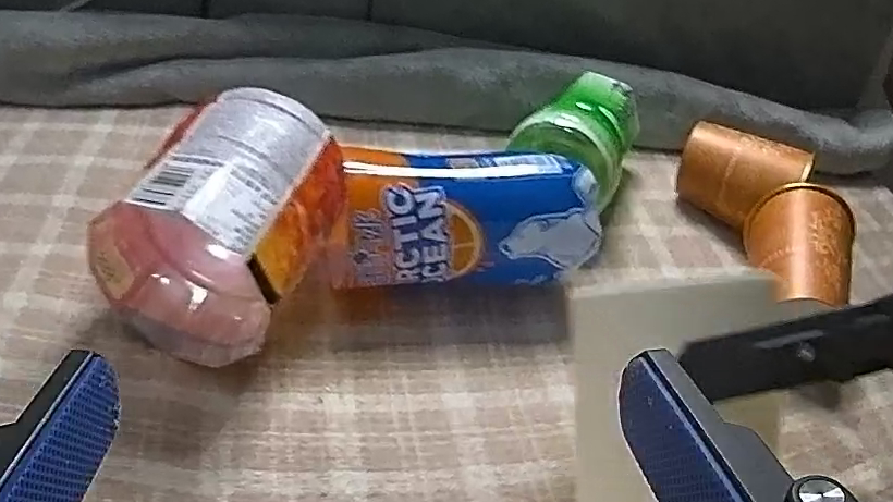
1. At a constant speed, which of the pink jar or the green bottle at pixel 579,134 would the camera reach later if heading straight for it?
The green bottle.
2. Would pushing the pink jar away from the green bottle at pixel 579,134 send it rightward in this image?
No.
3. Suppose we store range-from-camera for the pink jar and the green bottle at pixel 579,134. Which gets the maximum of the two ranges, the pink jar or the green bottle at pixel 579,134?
The green bottle.
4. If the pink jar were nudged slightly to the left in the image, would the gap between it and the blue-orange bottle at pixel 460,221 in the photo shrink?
No.
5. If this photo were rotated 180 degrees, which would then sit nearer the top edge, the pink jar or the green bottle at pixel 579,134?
The pink jar.
